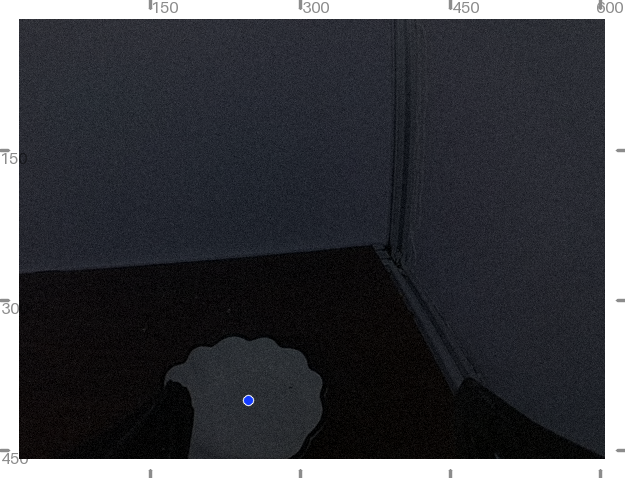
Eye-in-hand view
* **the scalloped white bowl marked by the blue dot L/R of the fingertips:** left
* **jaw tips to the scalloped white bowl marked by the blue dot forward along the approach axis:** 4.1in
